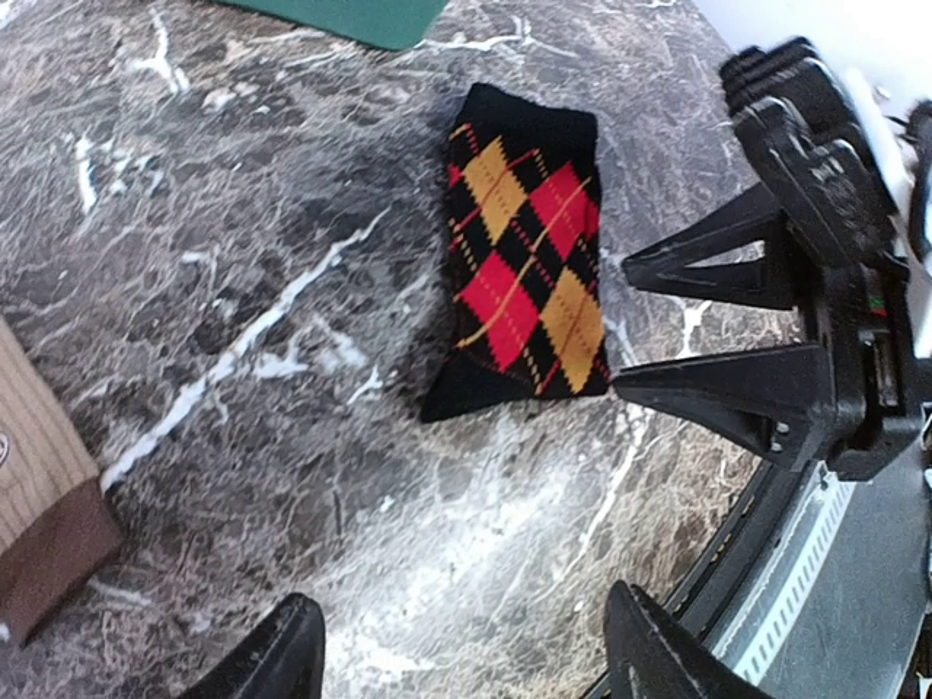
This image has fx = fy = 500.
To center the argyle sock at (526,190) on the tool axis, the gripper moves 33 mm to the right and 63 mm up.
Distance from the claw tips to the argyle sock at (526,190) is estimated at 204 mm.
